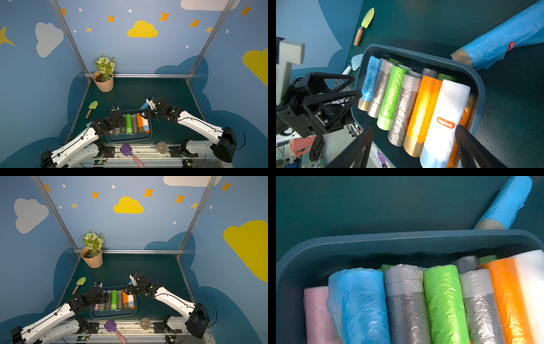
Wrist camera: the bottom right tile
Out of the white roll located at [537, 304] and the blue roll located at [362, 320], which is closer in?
the blue roll
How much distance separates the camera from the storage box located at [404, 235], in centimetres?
about 16.3 cm
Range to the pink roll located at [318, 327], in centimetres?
about 15.3 cm
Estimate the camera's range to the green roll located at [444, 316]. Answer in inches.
about 5.8 in
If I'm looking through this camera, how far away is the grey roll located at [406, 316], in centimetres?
about 13.9 cm
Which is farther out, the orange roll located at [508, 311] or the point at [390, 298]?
the orange roll located at [508, 311]
